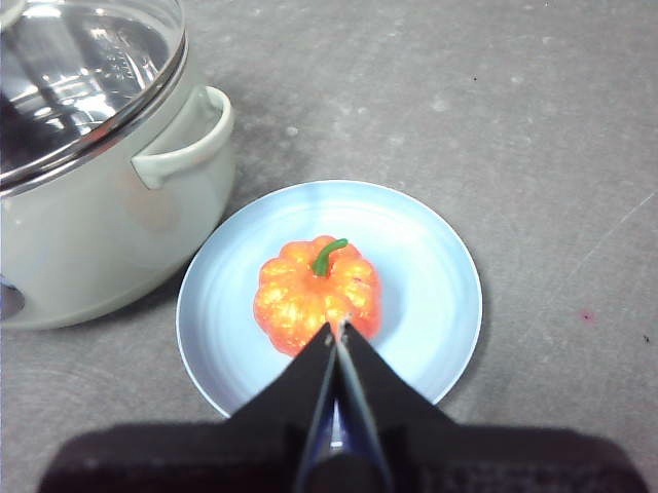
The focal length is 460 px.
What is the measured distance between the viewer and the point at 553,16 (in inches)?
20.91

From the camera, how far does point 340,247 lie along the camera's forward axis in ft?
0.880

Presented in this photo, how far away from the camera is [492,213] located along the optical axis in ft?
1.210

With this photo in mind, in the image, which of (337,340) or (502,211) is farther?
(502,211)

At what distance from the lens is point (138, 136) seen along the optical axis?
0.837 ft

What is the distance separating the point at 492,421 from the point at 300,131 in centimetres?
30.1

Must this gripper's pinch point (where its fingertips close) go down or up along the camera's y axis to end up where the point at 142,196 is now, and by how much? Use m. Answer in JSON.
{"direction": "up", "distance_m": 0.054}

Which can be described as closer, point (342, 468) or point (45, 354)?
point (342, 468)

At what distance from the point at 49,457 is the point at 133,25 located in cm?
30.5

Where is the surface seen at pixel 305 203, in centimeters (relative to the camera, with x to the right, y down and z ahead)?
(-2.5, -3.3, 37.1)

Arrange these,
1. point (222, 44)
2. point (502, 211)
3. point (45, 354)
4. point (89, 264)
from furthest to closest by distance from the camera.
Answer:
1. point (222, 44)
2. point (502, 211)
3. point (45, 354)
4. point (89, 264)

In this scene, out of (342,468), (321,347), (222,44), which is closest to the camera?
(342,468)

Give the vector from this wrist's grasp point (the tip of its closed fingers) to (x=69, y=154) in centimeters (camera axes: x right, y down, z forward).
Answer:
(-13.4, -7.1, 10.0)

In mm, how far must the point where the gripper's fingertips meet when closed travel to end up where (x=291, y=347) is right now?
145

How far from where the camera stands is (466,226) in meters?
0.364

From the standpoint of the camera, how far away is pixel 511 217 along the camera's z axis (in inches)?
14.38

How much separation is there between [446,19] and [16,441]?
0.570m

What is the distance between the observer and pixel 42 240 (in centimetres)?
24.8

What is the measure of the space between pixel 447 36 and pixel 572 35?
5.22 inches

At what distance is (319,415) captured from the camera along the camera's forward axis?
0.292 feet

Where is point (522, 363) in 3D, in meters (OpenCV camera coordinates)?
(0.118, 0.075, 0.296)

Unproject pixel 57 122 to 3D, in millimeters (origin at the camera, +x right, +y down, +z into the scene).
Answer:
(-238, -104, 395)

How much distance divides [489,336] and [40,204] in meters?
0.274

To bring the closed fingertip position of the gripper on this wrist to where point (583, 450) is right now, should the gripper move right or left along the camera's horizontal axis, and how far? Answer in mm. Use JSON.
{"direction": "right", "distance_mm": 29}

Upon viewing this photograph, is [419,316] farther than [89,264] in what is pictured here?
Yes

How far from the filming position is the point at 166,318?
0.333 metres

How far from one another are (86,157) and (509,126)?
1.142ft
